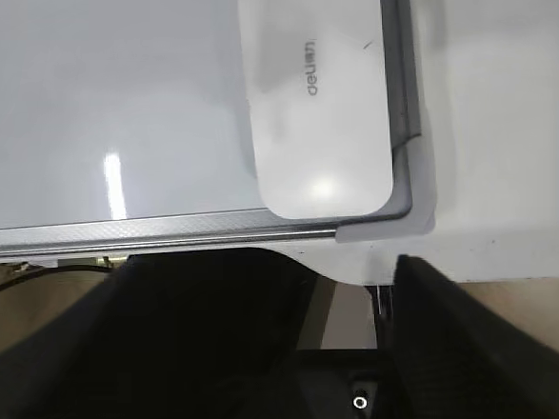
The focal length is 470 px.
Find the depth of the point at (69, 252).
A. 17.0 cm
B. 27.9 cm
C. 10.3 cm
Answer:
B
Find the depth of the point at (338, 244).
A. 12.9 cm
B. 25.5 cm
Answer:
B
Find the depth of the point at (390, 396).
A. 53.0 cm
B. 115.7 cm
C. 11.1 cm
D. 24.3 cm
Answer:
D
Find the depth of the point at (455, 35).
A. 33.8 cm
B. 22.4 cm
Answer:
B
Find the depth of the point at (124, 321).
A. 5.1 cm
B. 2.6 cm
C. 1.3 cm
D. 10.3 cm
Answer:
D
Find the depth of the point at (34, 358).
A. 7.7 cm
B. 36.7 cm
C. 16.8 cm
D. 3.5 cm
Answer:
A
